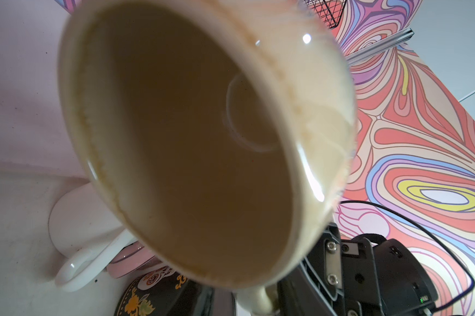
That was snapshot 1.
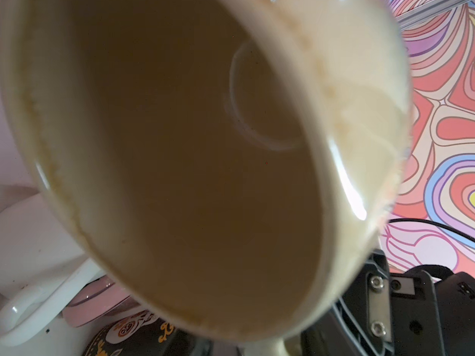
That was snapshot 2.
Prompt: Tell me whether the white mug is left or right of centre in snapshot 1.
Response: left

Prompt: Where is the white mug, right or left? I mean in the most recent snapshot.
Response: left

